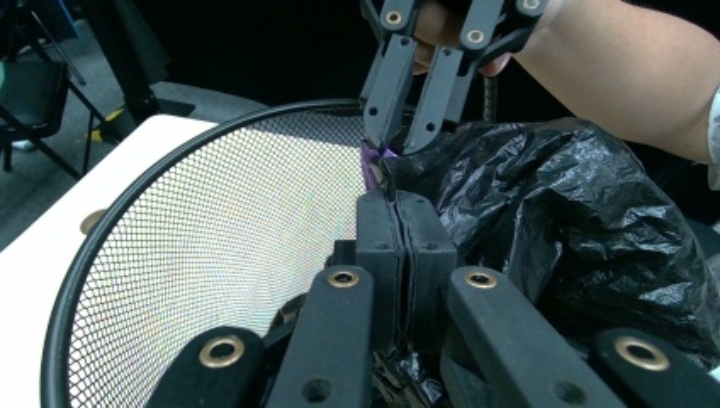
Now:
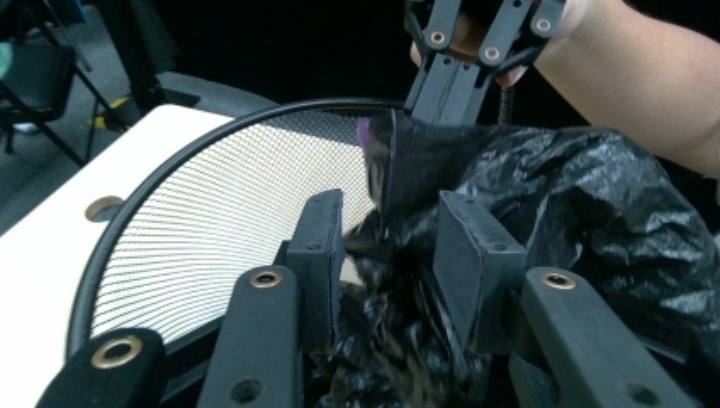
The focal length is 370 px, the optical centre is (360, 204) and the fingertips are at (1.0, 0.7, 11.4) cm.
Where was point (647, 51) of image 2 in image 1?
[630, 38]
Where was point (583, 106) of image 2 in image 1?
[567, 98]
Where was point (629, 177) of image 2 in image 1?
[603, 174]
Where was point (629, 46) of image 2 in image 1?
[611, 34]
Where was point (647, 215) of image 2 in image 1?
[623, 210]
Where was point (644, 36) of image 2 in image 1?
[625, 23]
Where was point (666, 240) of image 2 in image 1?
[643, 234]
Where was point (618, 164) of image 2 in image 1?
[593, 161]
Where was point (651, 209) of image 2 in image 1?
[626, 205]
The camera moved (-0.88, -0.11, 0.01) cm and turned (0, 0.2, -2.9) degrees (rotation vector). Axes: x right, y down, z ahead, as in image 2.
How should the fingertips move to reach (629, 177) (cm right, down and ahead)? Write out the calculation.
Same point in image 1: (603, 174)
Lens distortion: small
Corrected for the turn = (603, 174) rotated by (0, -0.2, 2.9) degrees = (602, 186)
Shift in x = 602 − 629 = -27 px
Pixels from centre = 602 − 360 = 242 px
Depth = (focal length × move right − pixels from centre × move ahead) / shift = (370 × (-0.88) − 242 × 0.01) / (-27) = (-325.6 − 2.42) / (-27) = -328.02 / (-27) = 12.1 cm
Right of the camera = (x − centre x) × depth / focal length = (629 − 360) × 12.1 / 370 = 8.8 cm
Down from the camera = (y − centre y) × depth / focal length = (177 − 204) × 12.1 / 370 = -0.9 cm
Offset = (right, down, depth) − fingertips = (8.8, -0.9, 12.1) − (1.0, 0.7, 11.4) = (7.8, -1.6, 0.7) cm
Between the fingers? no
